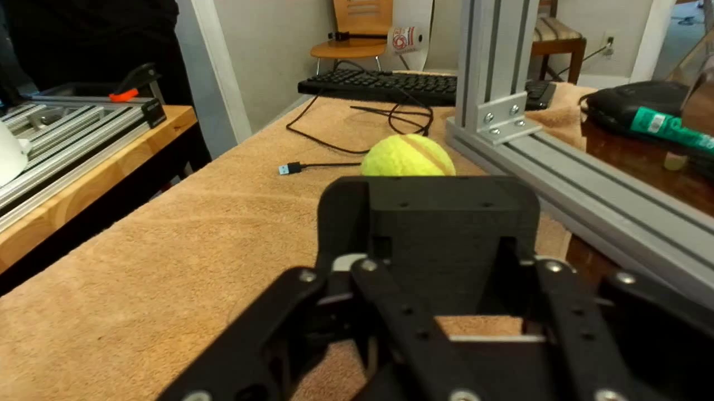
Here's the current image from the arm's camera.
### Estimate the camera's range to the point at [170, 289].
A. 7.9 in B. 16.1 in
B

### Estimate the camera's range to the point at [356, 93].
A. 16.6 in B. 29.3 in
B

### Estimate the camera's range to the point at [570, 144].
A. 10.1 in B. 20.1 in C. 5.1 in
B

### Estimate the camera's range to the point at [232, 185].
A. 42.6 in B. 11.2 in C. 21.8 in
C

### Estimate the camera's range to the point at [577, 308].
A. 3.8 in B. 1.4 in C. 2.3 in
A

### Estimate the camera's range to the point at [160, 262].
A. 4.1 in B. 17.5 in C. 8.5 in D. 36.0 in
B

